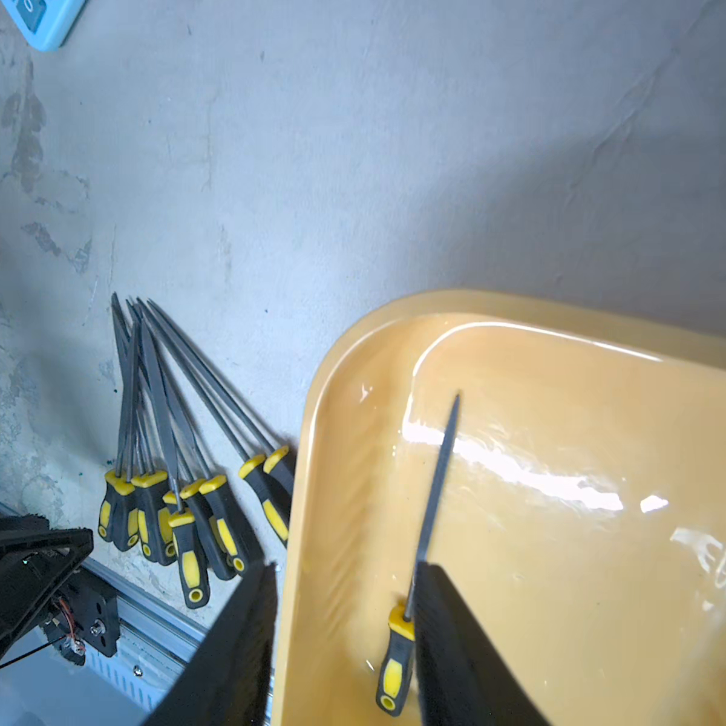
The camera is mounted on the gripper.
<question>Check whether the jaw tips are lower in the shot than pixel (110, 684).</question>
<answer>No.</answer>
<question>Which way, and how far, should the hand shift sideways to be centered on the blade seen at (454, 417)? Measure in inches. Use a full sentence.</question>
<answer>Lining my fingers up with the blade seen at (454, 417) takes a sideways move of 2in right.</answer>
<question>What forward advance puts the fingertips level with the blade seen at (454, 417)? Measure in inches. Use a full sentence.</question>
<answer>Along the gripper's pointing direction, the blade seen at (454, 417) lies ahead of the fingertips by 3in.</answer>
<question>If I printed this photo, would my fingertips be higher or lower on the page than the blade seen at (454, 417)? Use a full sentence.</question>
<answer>In the photo, the fingertips appear lower than the blade seen at (454, 417).</answer>
